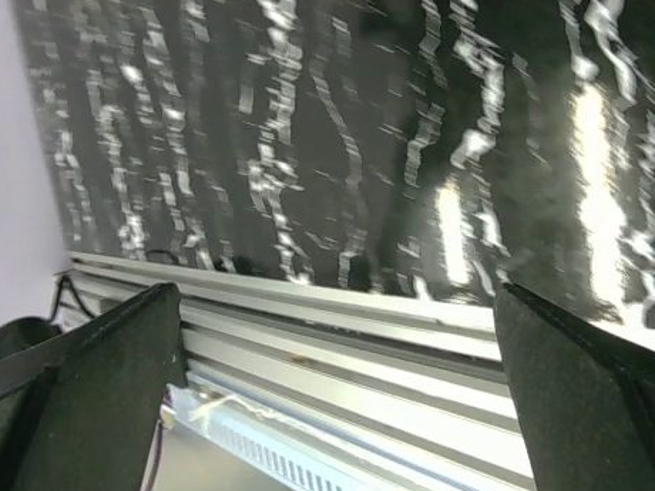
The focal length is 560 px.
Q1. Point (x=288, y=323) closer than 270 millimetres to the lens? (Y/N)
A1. N.

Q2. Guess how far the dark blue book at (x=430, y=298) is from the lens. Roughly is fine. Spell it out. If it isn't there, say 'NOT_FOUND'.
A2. NOT_FOUND

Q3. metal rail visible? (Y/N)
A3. Y.

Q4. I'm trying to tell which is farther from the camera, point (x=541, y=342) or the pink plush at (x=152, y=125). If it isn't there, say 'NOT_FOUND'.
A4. NOT_FOUND

